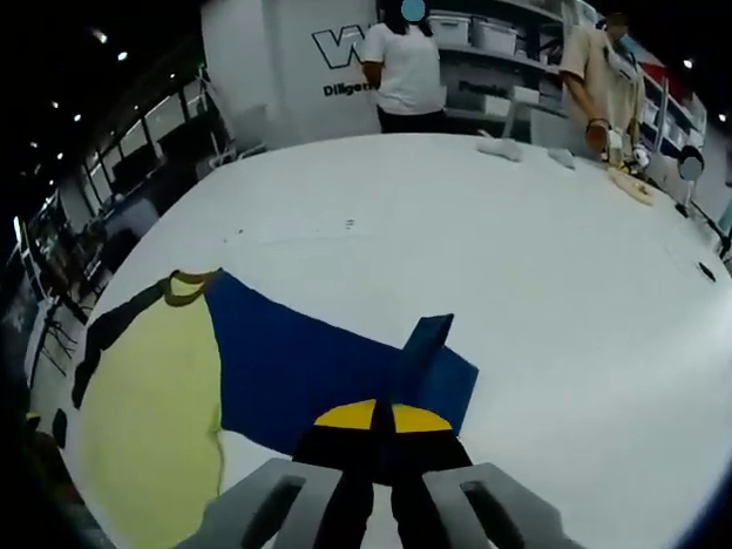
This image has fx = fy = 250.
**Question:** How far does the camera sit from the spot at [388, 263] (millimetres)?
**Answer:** about 292 mm

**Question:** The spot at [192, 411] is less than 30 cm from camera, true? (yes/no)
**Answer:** yes

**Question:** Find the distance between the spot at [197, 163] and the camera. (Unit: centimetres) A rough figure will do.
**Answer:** about 173 cm

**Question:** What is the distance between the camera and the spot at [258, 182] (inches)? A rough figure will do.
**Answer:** about 23 in

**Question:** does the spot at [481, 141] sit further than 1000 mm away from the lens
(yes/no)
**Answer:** no

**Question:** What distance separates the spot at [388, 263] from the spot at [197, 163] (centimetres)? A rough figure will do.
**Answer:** about 237 cm

